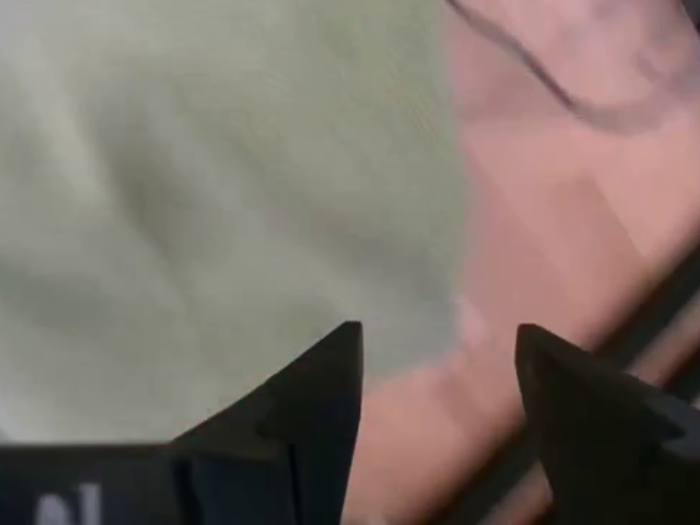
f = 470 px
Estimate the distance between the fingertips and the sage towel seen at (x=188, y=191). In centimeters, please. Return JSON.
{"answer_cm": 13.9}
